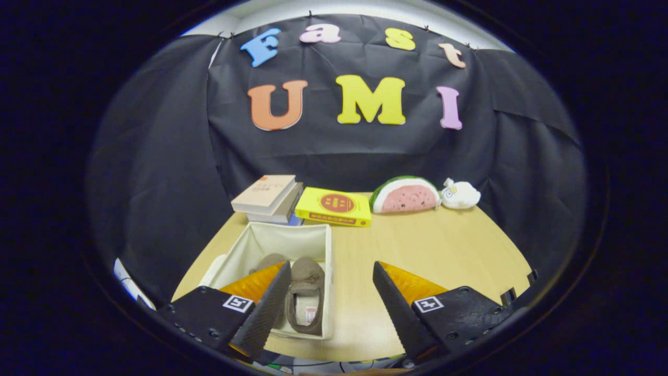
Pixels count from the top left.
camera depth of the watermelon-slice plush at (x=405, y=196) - 61 cm
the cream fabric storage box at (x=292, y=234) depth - 34 cm
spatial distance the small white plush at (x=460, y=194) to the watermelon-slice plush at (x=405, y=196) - 28 cm
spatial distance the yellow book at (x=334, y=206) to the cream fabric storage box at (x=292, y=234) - 28 cm
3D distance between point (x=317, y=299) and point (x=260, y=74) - 119 cm
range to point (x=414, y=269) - 37 cm
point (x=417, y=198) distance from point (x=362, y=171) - 38 cm
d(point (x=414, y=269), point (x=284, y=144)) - 87 cm
